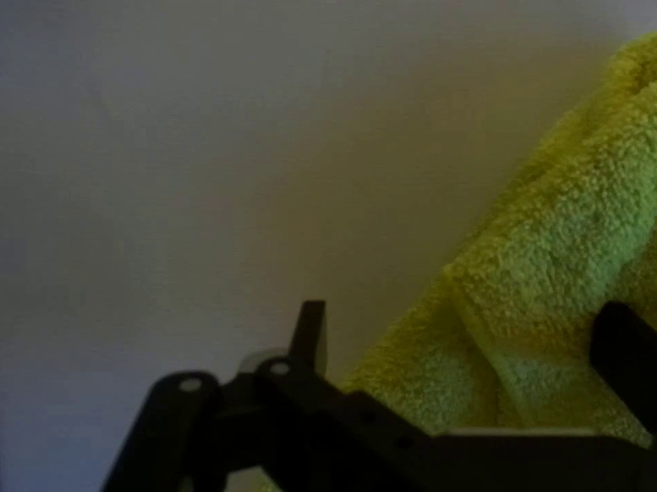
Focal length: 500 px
| the surface at <564, 330> distance from lens | 143 millimeters |
| closer to camera (the surface at <285, 150> vs the surface at <647, 297>) | the surface at <647, 297> |
| the surface at <313, 167> distance from viewpoint | 191 millimeters |
| greater camera distance (the surface at <463, 102>, the surface at <595, 307>) | the surface at <463, 102> |
| sensor-to-surface at <650, 225> distance | 137 millimeters |
| est. distance the surface at <647, 297> to the surface at <463, 102> | 89 millimeters |
